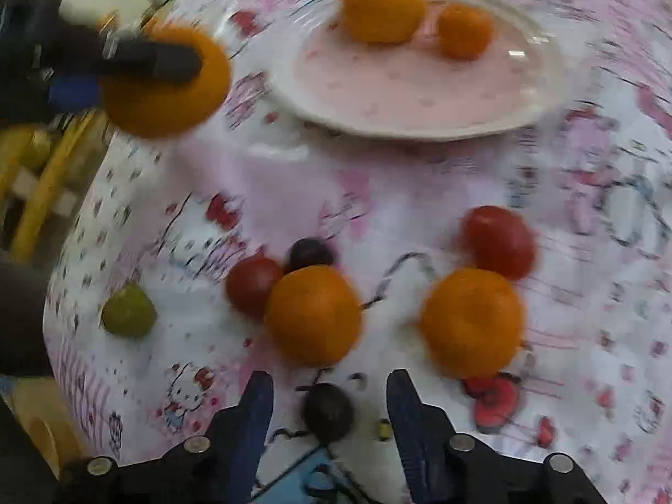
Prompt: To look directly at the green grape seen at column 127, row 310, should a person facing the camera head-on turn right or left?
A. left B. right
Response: B

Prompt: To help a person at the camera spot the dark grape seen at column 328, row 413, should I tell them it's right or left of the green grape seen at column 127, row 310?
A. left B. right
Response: B

